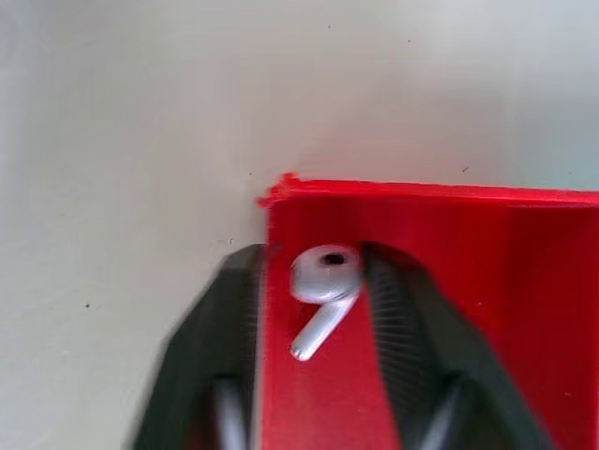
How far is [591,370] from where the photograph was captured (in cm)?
10.3

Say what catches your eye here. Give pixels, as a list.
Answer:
- red tray (450,281)

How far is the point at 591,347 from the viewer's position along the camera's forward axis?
0.336 feet

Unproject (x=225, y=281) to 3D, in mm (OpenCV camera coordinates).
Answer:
(-14, 12, 75)

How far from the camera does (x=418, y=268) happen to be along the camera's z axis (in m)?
0.078

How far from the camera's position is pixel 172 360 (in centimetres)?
6.3

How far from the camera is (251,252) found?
0.085 meters

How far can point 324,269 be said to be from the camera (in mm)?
96

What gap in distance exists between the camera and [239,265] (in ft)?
0.262

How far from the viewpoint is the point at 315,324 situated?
10.7cm

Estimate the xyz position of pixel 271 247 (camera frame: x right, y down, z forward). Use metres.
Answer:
(-0.007, 0.007, 0.114)

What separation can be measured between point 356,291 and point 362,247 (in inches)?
0.49
